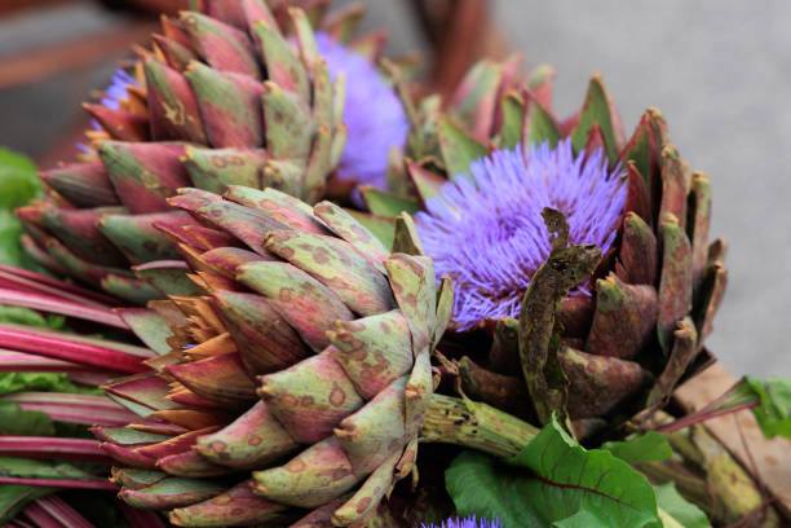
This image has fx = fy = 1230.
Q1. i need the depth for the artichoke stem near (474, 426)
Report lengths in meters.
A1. Depth: 0.396 m.

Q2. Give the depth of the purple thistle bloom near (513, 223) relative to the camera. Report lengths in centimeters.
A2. That's 43.8 cm.

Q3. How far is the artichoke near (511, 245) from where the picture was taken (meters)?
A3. 0.430 m.

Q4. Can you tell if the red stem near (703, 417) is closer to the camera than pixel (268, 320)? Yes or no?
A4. no

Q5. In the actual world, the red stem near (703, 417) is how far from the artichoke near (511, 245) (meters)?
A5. It comes to 0.094 m.

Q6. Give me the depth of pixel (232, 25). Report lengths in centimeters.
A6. The camera is 46.7 cm from pixel (232, 25).

